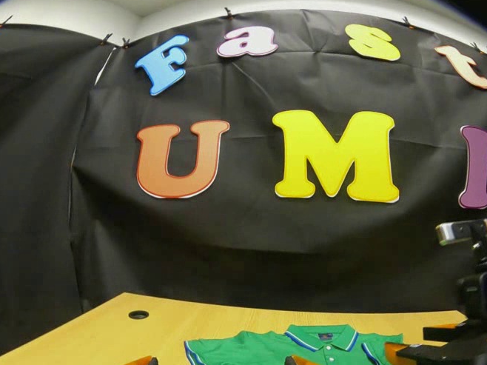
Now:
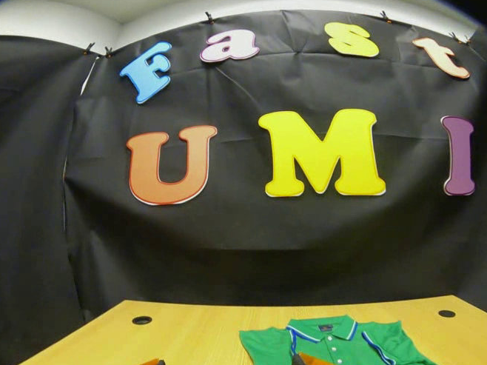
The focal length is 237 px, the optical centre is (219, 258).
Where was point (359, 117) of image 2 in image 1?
[376, 120]
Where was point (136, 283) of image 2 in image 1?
[137, 276]
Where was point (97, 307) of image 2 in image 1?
[95, 298]
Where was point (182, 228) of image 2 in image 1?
[187, 223]
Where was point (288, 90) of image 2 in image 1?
[305, 89]
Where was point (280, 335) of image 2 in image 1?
[278, 340]
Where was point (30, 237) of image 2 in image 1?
[34, 224]
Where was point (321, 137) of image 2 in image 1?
[336, 139]
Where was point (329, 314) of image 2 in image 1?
[330, 322]
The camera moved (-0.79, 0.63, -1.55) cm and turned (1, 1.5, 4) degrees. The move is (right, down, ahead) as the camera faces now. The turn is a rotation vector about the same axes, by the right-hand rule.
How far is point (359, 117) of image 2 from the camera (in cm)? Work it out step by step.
Match in image 1: (376, 120)
Lens distortion: too large to triangulate
Depth by eye ≈ 51.3 cm
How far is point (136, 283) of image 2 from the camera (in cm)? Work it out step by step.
Match in image 1: (137, 276)
Lens distortion: too large to triangulate
Depth by eye ≈ 73.7 cm
